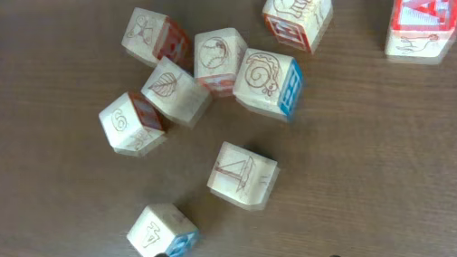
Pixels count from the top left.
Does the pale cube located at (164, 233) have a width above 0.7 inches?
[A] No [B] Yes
B
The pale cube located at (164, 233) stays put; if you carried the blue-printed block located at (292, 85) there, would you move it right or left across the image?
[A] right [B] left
B
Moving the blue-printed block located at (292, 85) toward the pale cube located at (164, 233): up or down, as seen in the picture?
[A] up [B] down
B
